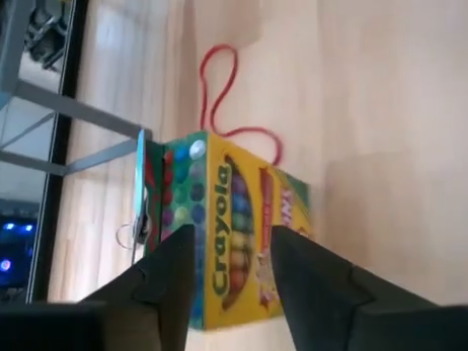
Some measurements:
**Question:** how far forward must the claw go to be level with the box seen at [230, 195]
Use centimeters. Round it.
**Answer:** 2 cm from the fingertips.

